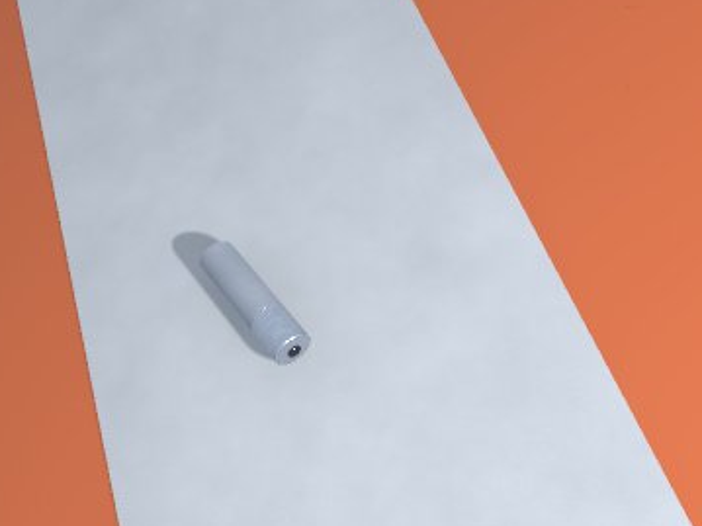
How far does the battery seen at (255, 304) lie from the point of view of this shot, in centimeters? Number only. 36.0
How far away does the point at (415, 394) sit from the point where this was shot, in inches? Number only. 13.4
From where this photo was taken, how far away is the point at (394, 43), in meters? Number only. 0.423
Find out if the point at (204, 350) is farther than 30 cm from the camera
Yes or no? Yes.
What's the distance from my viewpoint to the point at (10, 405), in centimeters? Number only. 39.8
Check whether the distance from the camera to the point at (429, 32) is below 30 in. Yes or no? Yes.
